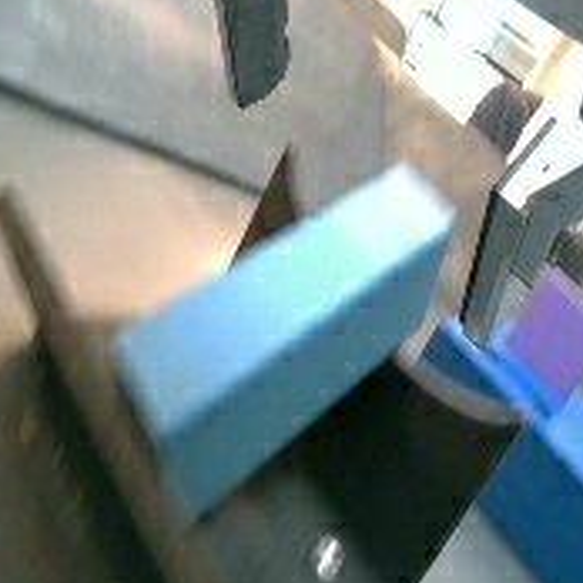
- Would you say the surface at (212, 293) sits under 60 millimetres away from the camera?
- no
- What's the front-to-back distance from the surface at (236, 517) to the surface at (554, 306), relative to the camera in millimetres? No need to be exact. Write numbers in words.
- two hundred millimetres
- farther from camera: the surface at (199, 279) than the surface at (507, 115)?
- no
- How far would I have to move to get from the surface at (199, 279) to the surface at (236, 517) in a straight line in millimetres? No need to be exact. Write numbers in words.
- one hundred twenty-seven millimetres
